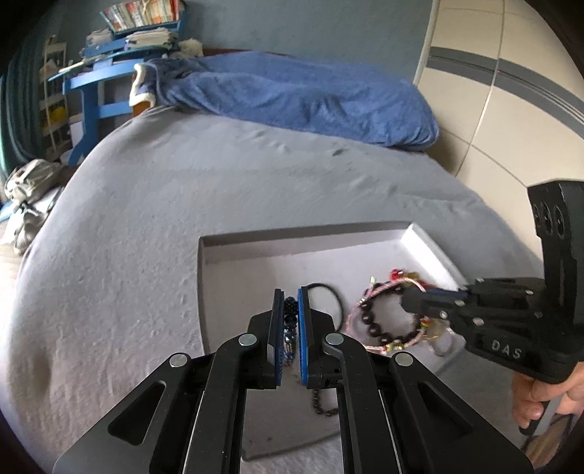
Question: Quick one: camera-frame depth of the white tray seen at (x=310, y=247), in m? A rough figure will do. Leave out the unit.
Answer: 0.26

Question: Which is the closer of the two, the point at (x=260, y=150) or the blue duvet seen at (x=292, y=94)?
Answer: point at (x=260, y=150)

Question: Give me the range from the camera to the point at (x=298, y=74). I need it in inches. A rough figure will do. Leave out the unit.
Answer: 33

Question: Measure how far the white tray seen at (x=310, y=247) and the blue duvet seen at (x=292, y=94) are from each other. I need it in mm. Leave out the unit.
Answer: 769

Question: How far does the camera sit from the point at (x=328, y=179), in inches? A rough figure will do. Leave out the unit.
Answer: 17

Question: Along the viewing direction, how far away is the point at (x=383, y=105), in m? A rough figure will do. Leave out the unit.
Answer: 0.81

